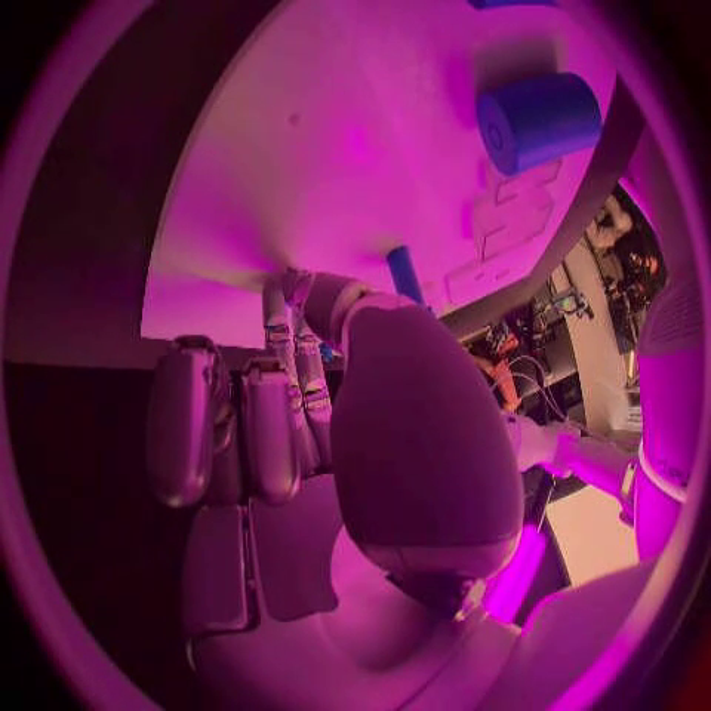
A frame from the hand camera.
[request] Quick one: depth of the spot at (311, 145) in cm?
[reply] 6.3 cm
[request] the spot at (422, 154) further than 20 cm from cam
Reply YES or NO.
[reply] NO
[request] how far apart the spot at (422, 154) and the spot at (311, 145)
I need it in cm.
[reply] 5.5 cm
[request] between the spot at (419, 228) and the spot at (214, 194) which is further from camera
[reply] The spot at (419, 228)
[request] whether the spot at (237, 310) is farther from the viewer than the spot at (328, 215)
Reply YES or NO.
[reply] YES
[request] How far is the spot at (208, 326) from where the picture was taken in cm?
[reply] 14.8 cm
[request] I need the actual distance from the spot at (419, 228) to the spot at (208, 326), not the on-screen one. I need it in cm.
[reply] 18.3 cm
